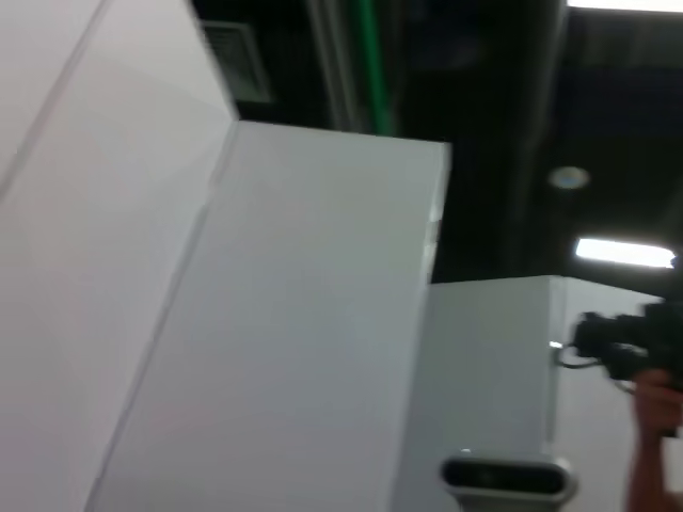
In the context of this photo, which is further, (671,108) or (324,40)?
(671,108)

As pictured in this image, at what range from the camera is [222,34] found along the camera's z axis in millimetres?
2797

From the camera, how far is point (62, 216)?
0.763m

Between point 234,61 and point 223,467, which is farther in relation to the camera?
point 234,61

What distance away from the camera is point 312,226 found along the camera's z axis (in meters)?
1.066

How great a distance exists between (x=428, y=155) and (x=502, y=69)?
222.7cm

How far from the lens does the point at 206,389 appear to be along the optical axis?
37.37 inches

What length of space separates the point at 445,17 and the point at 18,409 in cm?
252.6

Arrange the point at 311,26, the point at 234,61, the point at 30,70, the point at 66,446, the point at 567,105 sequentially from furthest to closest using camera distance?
the point at 567,105 > the point at 234,61 > the point at 311,26 > the point at 66,446 > the point at 30,70

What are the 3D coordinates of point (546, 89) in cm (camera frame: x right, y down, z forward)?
(95.1, -76.8, 293.7)

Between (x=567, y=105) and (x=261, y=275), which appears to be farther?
(x=567, y=105)

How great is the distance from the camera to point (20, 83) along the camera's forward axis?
26.67 inches

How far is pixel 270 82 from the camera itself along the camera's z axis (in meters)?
3.030

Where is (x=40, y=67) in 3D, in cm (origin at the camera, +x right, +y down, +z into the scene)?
(-31.4, -20.5, 70.0)

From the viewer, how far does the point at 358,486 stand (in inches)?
33.94

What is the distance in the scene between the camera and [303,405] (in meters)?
0.923

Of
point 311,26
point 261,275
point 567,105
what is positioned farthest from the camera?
point 567,105

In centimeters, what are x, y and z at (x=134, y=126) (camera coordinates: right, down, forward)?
(-26.9, -18.0, 88.1)

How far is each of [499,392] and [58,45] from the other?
1116 millimetres

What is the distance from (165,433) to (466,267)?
416.4 cm

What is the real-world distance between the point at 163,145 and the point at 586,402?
1.002 meters

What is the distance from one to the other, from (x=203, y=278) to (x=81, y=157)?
31.2 centimetres

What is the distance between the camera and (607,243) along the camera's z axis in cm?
411.0
